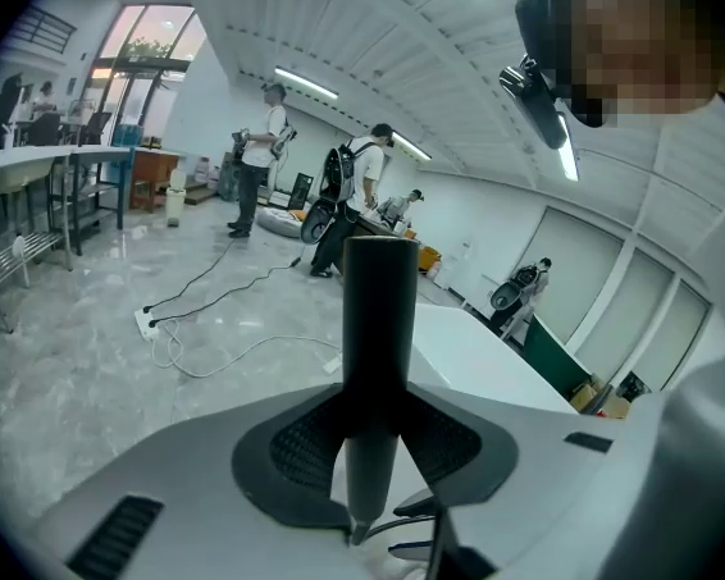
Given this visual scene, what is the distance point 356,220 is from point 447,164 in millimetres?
4416

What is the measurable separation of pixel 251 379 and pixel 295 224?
2.544 metres

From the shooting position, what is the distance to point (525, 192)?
294.8cm

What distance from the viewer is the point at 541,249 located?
2.742 meters

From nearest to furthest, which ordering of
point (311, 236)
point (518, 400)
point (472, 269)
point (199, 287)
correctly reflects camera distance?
1. point (518, 400)
2. point (199, 287)
3. point (311, 236)
4. point (472, 269)

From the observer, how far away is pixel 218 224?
2212 millimetres

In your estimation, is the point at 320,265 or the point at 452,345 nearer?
the point at 452,345

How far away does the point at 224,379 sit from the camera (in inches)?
28.76

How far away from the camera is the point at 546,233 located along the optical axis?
266.0cm

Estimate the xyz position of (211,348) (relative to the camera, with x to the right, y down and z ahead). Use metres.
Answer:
(-0.760, 0.296, 0.824)

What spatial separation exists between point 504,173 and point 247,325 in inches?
198.03

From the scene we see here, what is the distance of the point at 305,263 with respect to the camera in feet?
7.438

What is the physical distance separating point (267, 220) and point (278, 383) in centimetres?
269.2

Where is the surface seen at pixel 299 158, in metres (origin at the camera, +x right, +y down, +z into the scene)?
(-1.658, -3.400, 4.331)

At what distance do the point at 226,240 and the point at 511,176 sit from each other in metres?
5.079

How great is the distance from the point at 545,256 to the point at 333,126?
563.1 centimetres

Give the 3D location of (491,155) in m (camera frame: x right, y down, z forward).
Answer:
(2.484, -2.637, 2.884)

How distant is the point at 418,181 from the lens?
5.512 m

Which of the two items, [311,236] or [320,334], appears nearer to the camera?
[320,334]

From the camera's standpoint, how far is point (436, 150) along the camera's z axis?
3.563m

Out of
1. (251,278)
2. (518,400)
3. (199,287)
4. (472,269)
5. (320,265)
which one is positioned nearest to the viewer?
(518,400)

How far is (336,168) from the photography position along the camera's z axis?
1.501 m

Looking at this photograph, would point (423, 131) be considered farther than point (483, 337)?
Yes
